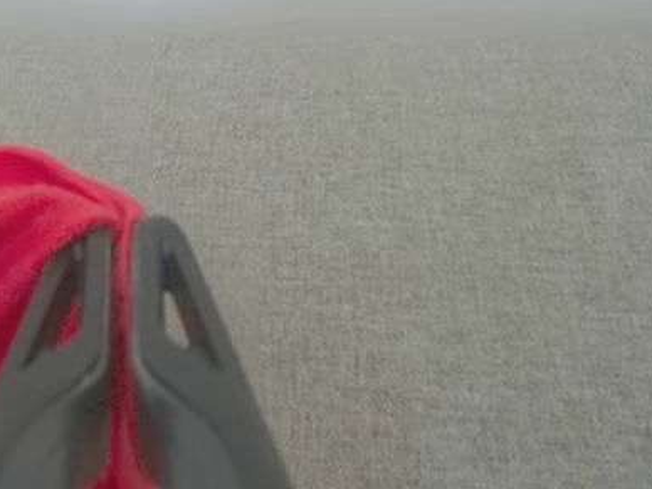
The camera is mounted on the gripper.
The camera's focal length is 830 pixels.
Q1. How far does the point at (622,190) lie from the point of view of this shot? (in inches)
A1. 8.7

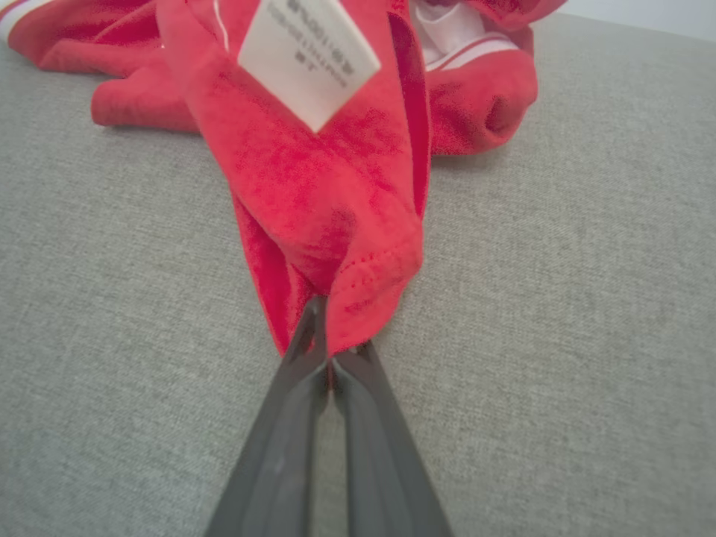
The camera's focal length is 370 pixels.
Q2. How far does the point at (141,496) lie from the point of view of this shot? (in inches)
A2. 3.5

